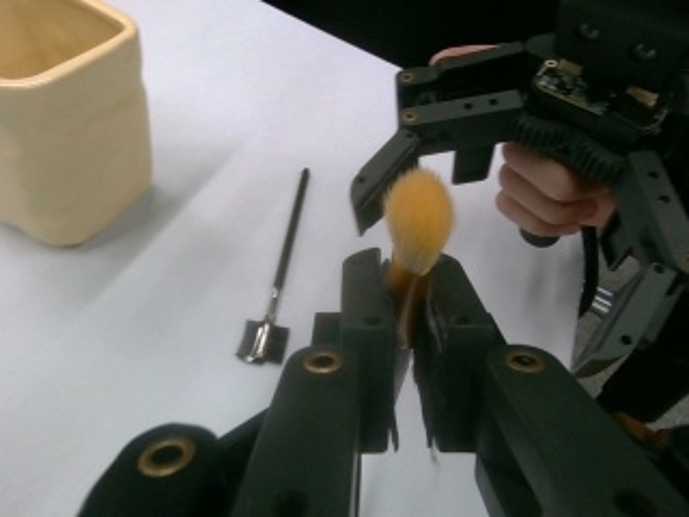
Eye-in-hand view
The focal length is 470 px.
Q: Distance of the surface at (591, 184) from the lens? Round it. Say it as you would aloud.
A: Twenty centimetres
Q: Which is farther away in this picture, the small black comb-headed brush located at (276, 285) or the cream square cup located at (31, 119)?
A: The small black comb-headed brush
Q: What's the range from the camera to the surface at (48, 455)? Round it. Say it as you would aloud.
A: Twenty-one centimetres
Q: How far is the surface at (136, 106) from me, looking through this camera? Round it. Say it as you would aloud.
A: Twenty-five centimetres
